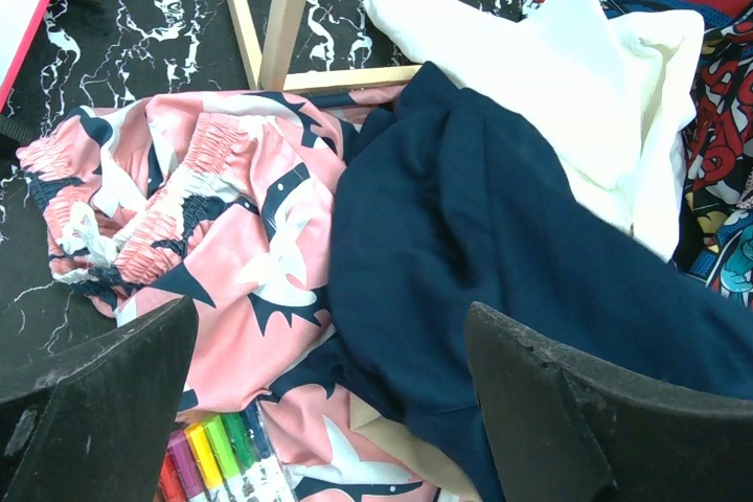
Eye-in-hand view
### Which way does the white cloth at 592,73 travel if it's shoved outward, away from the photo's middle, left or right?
right

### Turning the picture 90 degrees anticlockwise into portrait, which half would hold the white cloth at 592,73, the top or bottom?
top

